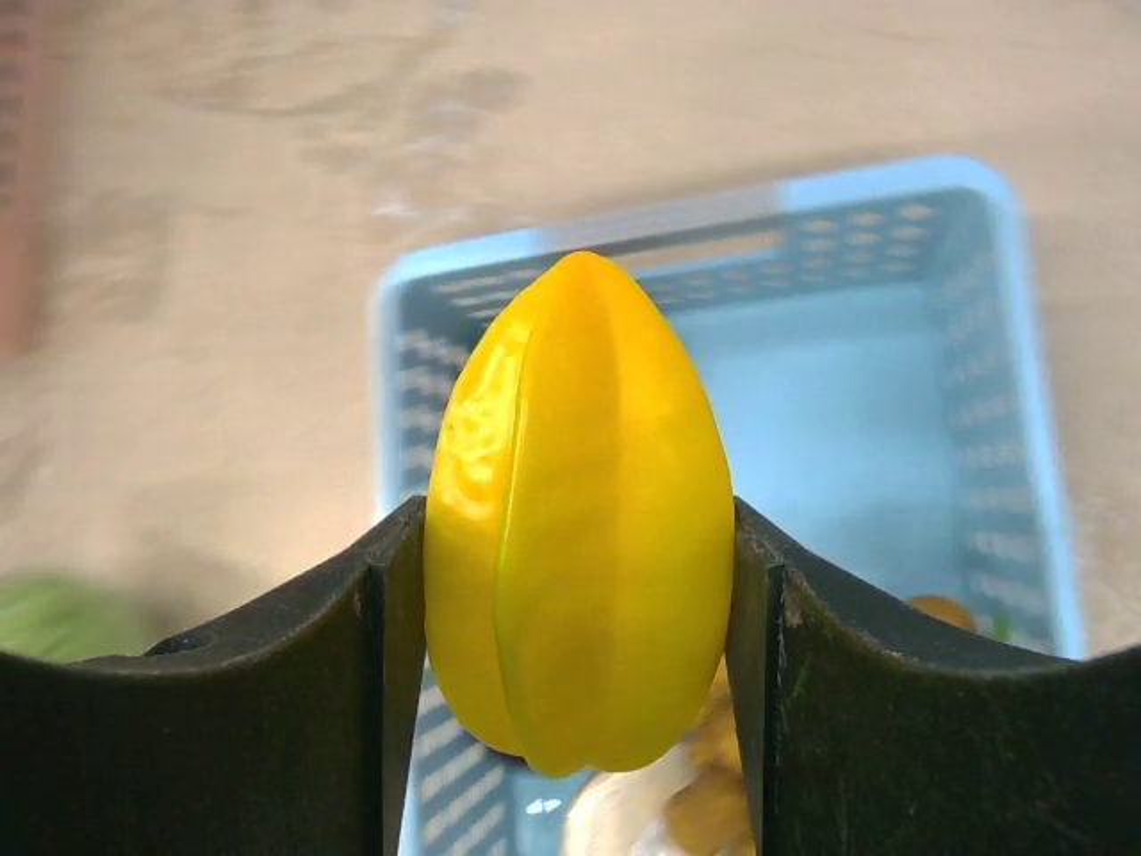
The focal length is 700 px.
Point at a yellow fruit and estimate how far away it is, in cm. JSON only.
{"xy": [580, 521], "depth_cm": 11.8}
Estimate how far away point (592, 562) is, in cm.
12.0
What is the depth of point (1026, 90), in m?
0.279
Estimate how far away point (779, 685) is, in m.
0.099
